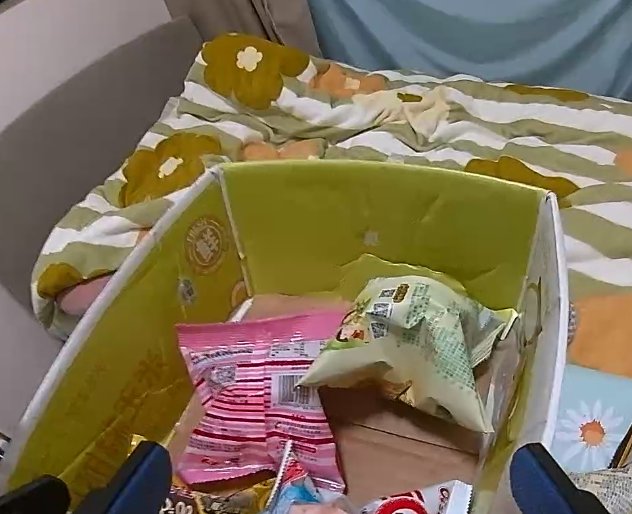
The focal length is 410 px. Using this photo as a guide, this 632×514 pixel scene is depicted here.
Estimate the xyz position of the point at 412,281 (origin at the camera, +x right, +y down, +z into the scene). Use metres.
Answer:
(0.056, 0.014, 0.229)

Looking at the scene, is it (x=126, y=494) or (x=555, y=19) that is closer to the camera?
(x=126, y=494)

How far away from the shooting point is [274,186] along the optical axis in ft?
1.001

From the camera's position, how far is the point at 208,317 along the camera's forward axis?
0.320m

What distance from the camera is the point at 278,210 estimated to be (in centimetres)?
31.5

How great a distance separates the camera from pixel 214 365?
0.802ft

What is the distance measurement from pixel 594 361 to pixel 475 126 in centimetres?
62.2

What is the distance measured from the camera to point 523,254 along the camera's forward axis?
240 millimetres

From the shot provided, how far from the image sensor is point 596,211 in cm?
55.0

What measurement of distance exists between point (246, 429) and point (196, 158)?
2.715 feet

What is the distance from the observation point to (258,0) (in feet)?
3.852

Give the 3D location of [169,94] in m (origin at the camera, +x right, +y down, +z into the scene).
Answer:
(-0.499, -0.573, 1.246)

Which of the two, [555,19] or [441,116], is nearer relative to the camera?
[441,116]

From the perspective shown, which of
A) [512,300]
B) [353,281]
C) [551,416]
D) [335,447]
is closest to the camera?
[551,416]

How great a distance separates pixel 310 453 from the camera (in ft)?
0.736

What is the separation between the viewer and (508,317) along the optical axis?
26.6cm

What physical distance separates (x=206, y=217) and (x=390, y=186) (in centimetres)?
14.2

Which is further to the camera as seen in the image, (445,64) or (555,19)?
(445,64)

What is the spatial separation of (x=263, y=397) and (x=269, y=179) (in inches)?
6.38

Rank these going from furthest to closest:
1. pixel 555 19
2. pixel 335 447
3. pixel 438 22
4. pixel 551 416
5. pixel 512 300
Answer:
pixel 438 22
pixel 555 19
pixel 512 300
pixel 335 447
pixel 551 416

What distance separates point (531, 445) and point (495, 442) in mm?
124

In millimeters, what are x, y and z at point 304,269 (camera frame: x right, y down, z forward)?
(-10, 10, 338)

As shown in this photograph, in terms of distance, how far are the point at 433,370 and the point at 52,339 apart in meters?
1.258
